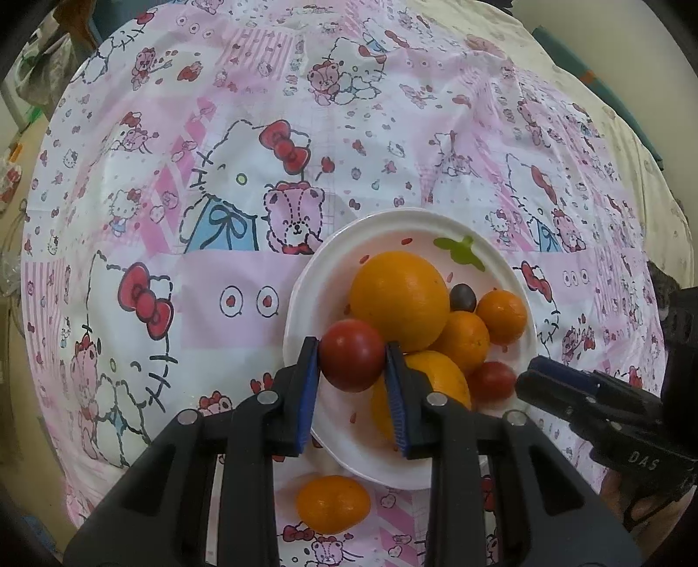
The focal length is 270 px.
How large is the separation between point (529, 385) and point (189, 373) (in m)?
0.20

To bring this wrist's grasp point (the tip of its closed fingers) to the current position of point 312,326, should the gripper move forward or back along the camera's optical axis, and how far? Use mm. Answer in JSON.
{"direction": "forward", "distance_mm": 23}

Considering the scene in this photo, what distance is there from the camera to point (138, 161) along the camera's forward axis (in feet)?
0.47

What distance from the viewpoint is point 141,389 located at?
105 mm

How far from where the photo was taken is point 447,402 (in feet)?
0.24

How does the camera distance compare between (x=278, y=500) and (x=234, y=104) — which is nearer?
(x=278, y=500)

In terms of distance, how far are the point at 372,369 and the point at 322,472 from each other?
93mm

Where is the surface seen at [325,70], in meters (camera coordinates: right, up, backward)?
(-0.030, 0.245, -0.244)

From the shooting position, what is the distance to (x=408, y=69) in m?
0.27

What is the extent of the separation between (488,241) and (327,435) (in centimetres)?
18.9

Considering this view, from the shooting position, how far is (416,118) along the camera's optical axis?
237 millimetres

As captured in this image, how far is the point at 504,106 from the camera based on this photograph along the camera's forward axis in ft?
0.98

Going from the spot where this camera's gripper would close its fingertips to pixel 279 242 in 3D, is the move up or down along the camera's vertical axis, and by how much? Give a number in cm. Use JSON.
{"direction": "up", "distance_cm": 5.9}

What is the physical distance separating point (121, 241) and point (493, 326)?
26.0 cm

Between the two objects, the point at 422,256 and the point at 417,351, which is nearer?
the point at 417,351

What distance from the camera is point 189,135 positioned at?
0.17 m

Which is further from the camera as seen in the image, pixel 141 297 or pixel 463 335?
pixel 463 335

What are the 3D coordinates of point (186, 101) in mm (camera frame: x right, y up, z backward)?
(-158, 171, -179)

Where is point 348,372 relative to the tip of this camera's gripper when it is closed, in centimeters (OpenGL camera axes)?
(-0.1, -0.2, 2.7)

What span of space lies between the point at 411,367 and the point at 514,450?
0.09m

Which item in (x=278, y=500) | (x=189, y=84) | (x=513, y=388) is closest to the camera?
(x=278, y=500)

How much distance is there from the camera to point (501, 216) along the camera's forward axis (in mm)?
235

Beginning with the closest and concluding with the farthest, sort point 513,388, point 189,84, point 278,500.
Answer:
point 278,500
point 513,388
point 189,84

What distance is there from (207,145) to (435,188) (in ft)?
0.66

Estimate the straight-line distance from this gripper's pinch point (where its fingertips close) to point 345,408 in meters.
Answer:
0.05

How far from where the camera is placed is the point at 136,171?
141 millimetres

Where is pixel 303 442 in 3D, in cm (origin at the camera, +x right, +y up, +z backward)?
(-1.4, -4.9, -7.0)
